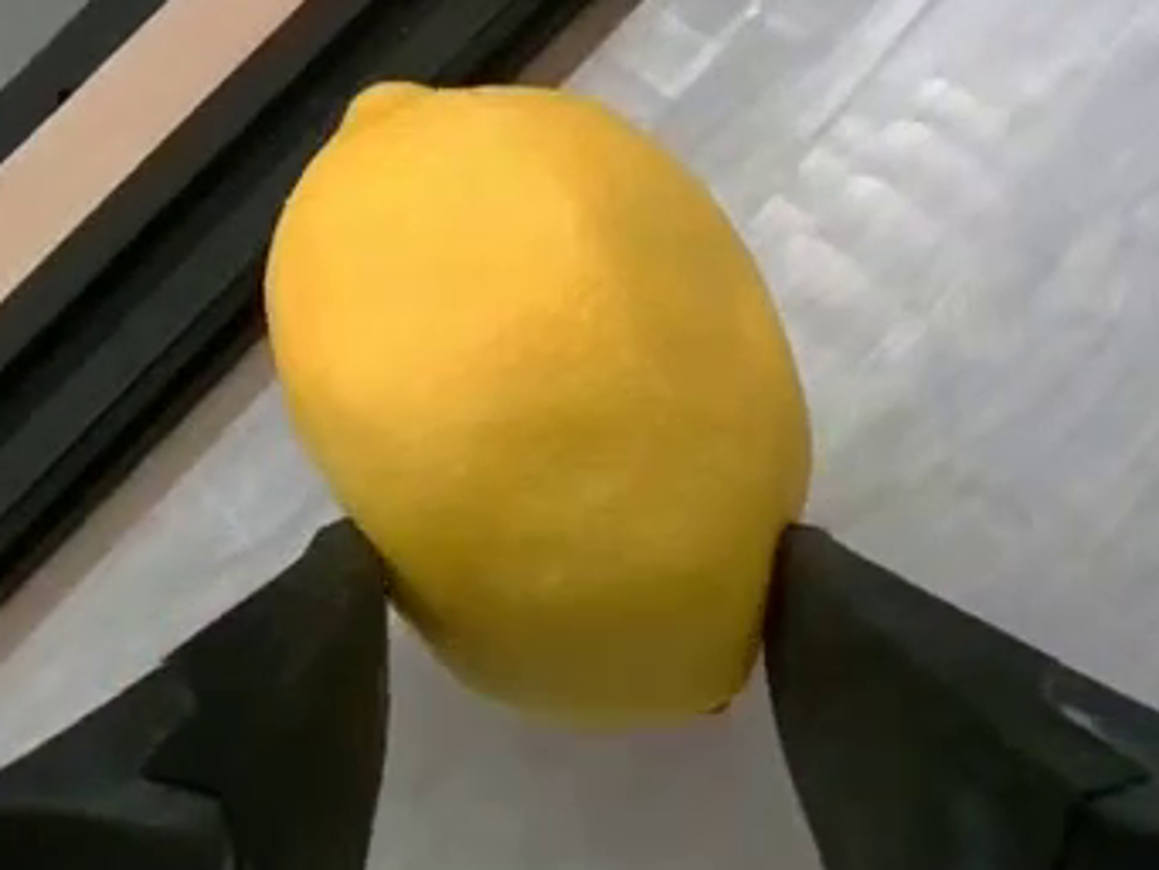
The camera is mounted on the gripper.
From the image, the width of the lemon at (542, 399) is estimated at 4.5 centimetres.
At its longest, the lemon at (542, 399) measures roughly 6.8 centimetres.
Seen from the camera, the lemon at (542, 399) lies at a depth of 9.2 centimetres.
